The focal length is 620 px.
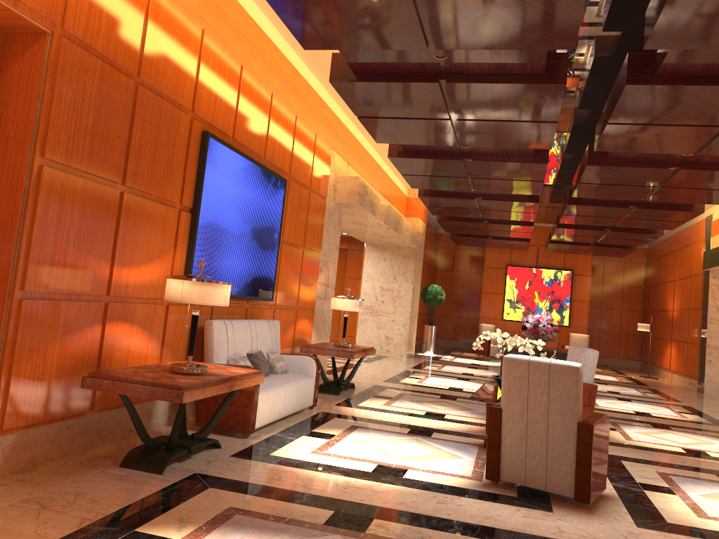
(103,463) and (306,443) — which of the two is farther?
(306,443)

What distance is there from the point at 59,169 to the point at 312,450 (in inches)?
111

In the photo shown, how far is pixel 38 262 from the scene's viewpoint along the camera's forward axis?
12.2ft

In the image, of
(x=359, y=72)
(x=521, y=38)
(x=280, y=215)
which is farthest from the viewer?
(x=280, y=215)

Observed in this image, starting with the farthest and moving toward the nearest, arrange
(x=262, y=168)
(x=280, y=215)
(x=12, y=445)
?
(x=280, y=215)
(x=262, y=168)
(x=12, y=445)

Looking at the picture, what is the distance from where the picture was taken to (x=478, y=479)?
15.2ft

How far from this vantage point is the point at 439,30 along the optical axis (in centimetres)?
462

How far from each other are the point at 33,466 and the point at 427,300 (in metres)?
14.1

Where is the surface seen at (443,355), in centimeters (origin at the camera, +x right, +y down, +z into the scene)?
(234, 310, 1738)

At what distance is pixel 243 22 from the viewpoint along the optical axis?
20.2 feet

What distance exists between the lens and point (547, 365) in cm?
430

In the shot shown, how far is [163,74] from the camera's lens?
190 inches

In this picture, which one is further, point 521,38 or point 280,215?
point 280,215

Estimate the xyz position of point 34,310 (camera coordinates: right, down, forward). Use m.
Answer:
(-1.94, 0.39, 3.72)

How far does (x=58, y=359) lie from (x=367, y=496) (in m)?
2.15

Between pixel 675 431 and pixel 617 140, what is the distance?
3.87m

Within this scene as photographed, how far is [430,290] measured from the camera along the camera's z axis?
1743 cm

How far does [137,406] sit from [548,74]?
443 centimetres

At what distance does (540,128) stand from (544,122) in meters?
0.19

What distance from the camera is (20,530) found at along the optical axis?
2.91m

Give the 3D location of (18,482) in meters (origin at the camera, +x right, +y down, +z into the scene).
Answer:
(-1.96, 1.37, 3.57)

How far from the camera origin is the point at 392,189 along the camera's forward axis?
1379 centimetres

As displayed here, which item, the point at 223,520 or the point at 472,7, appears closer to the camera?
the point at 223,520
